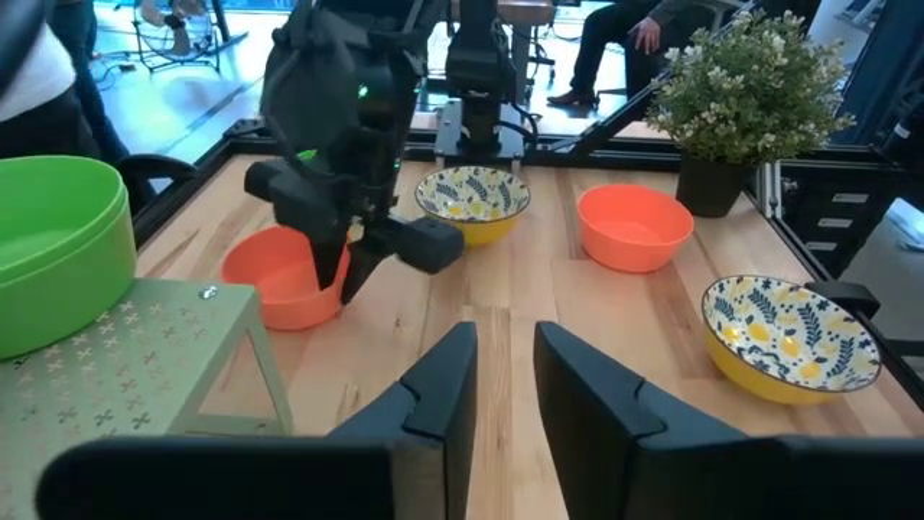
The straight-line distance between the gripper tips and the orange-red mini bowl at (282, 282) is 40.0 cm.
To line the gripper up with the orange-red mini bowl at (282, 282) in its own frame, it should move 19.2 cm left and 11.8 cm down.
